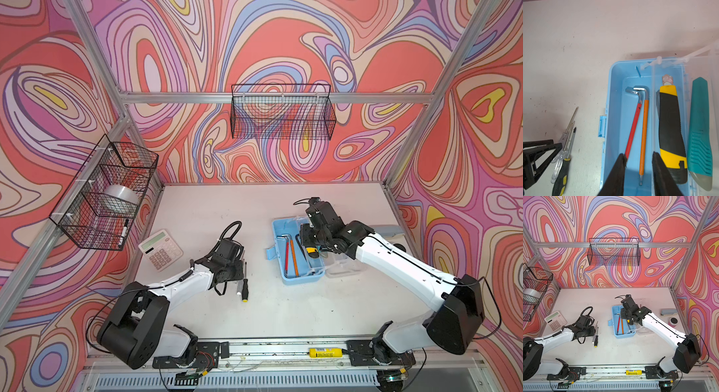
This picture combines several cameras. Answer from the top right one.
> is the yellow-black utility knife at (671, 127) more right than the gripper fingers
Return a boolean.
True
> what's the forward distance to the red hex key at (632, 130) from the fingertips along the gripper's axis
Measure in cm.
Approx. 14.6 cm
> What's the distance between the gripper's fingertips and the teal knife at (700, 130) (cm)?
Approx. 12.8 cm
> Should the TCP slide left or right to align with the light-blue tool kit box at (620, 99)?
Left
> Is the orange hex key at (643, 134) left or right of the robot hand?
Right
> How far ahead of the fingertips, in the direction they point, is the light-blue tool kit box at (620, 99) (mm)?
Approx. 196 mm
